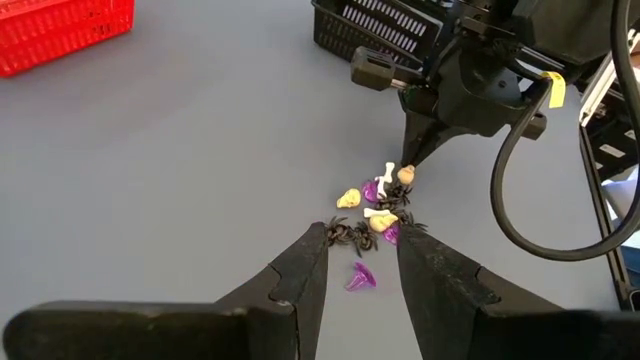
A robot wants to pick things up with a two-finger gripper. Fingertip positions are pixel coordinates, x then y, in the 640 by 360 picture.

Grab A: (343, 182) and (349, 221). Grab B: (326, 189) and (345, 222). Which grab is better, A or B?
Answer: A

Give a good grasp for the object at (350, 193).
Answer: [[344, 180], [350, 223]]

